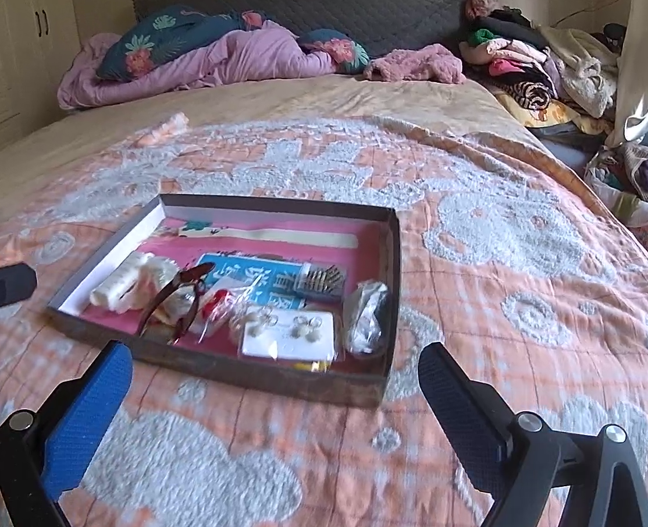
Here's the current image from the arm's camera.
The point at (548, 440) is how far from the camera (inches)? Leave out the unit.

2.5

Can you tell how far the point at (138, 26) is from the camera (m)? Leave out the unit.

1.191

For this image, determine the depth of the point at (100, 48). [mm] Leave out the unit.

1286

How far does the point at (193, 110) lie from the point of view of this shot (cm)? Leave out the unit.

100.2

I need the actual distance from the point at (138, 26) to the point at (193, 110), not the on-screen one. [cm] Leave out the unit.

73.8

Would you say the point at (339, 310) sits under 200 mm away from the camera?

Nope.

